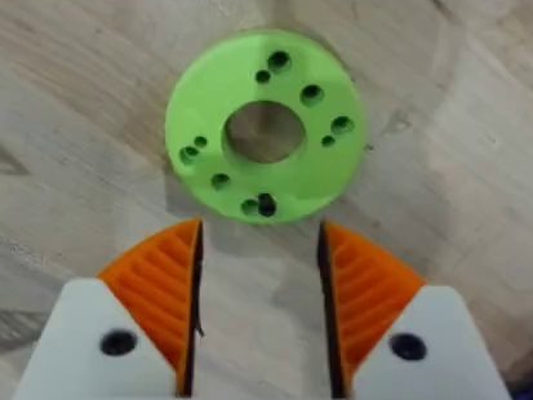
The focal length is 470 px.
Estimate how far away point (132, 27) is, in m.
0.211
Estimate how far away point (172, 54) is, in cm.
21.6
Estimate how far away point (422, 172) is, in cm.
24.3
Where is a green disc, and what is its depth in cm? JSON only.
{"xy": [266, 66], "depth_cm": 19.7}
